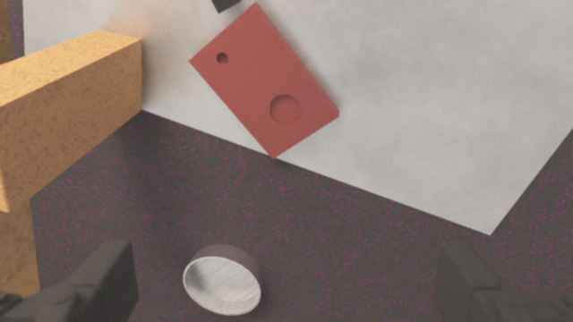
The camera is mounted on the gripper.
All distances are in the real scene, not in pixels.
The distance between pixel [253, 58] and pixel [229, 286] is 25.0cm.
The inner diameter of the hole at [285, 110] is 2.6cm.
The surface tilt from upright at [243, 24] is 90 degrees.
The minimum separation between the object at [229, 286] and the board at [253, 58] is 11.8cm.
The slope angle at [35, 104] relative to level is 90 degrees.
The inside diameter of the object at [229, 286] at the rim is 7.7cm.
